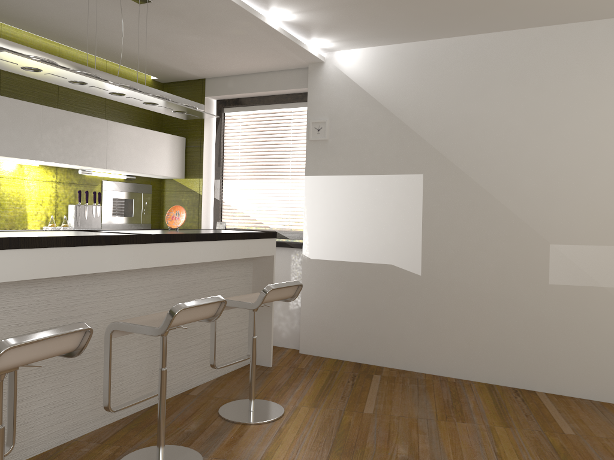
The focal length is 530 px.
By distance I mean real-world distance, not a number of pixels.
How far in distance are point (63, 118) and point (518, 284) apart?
3.81 m

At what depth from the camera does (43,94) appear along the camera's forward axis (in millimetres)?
4473

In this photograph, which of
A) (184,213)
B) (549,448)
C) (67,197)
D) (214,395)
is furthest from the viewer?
(67,197)

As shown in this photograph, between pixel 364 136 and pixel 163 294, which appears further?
pixel 364 136

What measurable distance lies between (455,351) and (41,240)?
10.4 ft

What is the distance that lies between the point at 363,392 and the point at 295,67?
298 cm

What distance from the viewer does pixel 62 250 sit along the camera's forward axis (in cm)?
257

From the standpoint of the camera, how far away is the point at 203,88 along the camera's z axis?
18.1 feet

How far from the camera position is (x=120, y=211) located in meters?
5.27

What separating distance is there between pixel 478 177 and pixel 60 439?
338cm

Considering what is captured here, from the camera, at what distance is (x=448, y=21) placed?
3.94 meters

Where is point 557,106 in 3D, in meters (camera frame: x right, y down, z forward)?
(1.86, -0.92, 3.95)

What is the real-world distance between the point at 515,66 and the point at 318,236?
2124 mm

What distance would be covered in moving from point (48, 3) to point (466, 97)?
3.14m

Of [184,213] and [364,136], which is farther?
[364,136]

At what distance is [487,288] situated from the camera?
4.18 meters

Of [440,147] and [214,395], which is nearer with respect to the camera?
[214,395]

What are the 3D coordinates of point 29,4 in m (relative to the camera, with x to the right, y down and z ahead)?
(-1.91, -1.55, 3.66)

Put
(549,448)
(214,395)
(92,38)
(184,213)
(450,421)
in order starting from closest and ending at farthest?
(549,448)
(450,421)
(214,395)
(184,213)
(92,38)

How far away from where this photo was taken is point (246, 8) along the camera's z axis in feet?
11.9

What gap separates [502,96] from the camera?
162 inches

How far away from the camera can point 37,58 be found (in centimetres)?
273

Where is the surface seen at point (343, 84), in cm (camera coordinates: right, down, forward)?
(33, -129, 471)
